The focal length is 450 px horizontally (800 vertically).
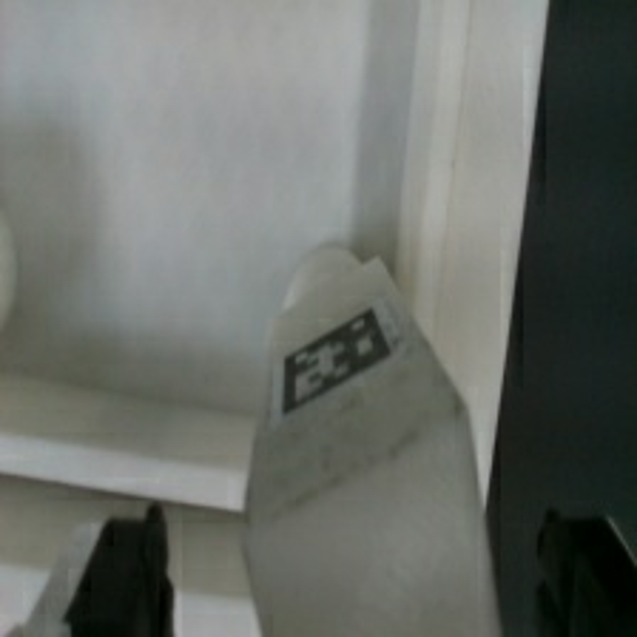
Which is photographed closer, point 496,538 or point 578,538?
point 578,538

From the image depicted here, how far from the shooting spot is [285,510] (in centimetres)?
6.0

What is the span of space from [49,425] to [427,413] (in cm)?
12.4

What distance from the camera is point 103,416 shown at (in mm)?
141

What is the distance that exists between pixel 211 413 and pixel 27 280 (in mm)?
61

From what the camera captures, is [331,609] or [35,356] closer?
[331,609]

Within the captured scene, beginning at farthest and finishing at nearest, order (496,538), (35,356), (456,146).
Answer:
(496,538) > (35,356) > (456,146)

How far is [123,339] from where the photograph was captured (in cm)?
14.4

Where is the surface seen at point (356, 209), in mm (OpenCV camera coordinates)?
(11, -19, 145)

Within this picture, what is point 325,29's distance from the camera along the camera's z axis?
0.452 feet

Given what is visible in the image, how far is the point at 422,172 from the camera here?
0.13 meters

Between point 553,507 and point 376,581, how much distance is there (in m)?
0.13

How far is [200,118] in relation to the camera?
138 mm

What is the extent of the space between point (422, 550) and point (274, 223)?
0.308 feet

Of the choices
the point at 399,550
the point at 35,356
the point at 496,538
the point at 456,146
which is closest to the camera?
the point at 399,550

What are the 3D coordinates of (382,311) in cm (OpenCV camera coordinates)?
(1.3, 0.0, 9.7)

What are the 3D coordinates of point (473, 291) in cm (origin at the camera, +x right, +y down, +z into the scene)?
(4.1, -0.3, 12.3)

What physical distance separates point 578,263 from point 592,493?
0.164 feet

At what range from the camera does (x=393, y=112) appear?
0.466 ft

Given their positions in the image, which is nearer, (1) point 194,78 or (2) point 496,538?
(1) point 194,78

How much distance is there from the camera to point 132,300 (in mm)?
143

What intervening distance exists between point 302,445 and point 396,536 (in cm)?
1.7

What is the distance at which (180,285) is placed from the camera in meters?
0.14
